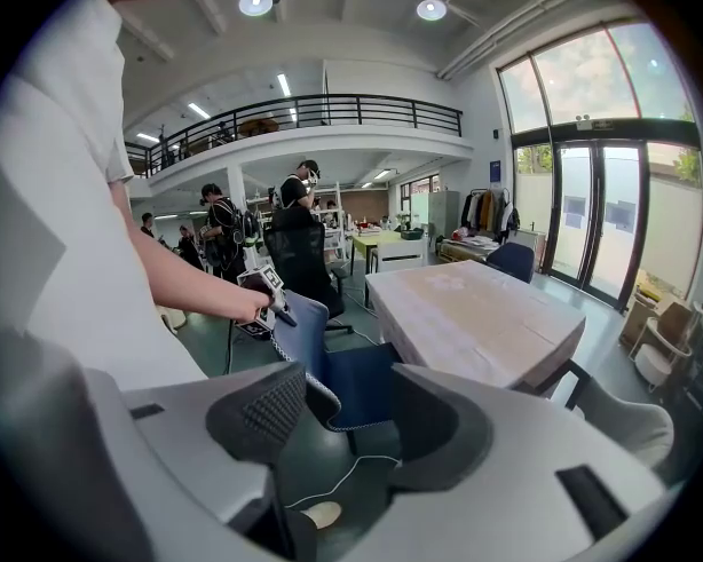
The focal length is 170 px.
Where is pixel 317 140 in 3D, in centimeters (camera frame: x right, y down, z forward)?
(-62.9, -262.9, 269.4)

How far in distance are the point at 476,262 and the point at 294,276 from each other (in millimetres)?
1333

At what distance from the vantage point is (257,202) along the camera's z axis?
326.3cm

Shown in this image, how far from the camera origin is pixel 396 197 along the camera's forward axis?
521.1 cm

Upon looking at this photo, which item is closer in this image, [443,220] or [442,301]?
[442,301]

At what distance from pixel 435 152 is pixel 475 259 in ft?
8.446

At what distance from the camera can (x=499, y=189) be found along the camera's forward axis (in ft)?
8.535

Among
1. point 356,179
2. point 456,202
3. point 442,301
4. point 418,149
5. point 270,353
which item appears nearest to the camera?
point 442,301

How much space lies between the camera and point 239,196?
9.572 ft

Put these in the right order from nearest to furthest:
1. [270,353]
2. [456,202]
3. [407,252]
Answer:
[407,252]
[270,353]
[456,202]

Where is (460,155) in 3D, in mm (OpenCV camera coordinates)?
(2578, -2982, 3172)

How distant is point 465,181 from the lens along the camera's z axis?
11.793 ft

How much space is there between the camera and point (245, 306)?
323 mm

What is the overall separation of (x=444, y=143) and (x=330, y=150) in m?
2.604

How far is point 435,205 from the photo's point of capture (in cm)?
444.8

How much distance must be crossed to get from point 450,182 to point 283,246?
5008 millimetres

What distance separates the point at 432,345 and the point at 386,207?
557.0 cm

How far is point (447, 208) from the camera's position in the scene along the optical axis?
13.225 ft

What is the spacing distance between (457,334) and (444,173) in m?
5.618

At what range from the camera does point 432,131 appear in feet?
9.955

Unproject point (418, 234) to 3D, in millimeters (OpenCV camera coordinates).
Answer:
(718, -505, 1762)

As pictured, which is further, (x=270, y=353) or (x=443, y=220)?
(x=443, y=220)

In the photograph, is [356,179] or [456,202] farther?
[356,179]
